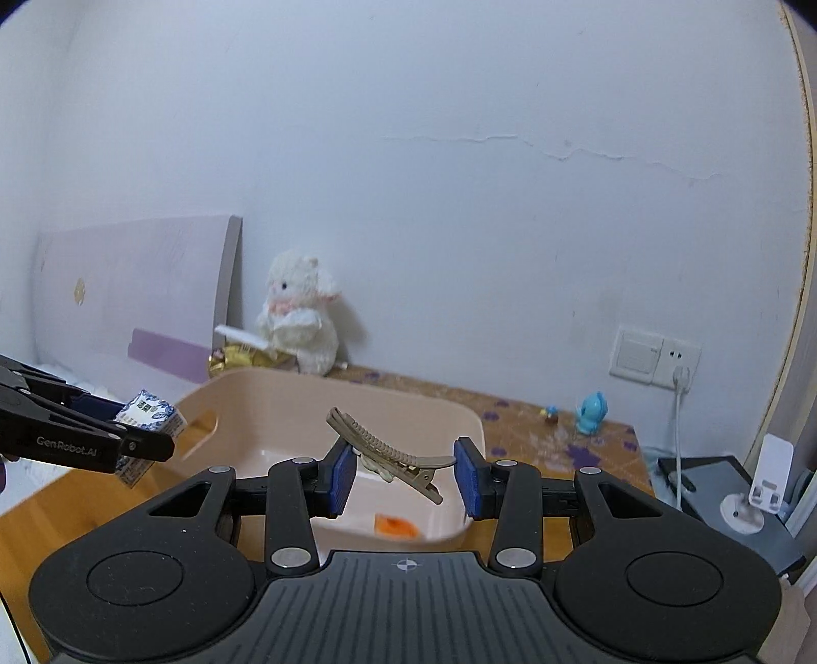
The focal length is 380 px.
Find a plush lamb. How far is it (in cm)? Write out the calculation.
Position in the image: (296, 324)
Endpoints: (292, 354), (316, 259)
Apparent size = sqrt((316 - 292)**2 + (354 - 259)**2) = 98 px
True size ~ 17.6 cm
Distance from the camera = focal length * true size / apparent size = 380 * 17.6 / 98 = 68.2 cm
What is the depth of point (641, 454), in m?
0.535
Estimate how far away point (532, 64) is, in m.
0.489
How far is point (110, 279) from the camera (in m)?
0.888
